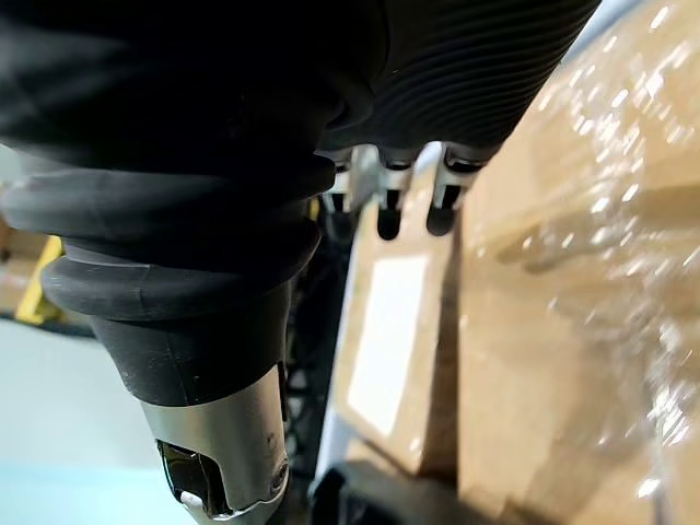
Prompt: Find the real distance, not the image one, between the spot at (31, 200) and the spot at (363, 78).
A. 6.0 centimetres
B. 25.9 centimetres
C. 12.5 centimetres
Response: A. 6.0 centimetres

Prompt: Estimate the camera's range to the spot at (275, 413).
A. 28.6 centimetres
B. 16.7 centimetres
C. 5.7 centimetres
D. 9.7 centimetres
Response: D. 9.7 centimetres

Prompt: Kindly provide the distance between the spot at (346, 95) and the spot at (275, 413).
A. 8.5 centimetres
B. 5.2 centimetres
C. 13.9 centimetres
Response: A. 8.5 centimetres

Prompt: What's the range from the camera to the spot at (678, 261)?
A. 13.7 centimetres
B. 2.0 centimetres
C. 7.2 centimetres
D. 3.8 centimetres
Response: A. 13.7 centimetres

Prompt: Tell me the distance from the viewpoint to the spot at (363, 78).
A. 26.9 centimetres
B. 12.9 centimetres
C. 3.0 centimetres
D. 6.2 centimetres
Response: D. 6.2 centimetres

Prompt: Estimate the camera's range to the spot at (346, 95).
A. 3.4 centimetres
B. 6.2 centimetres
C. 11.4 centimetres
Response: B. 6.2 centimetres

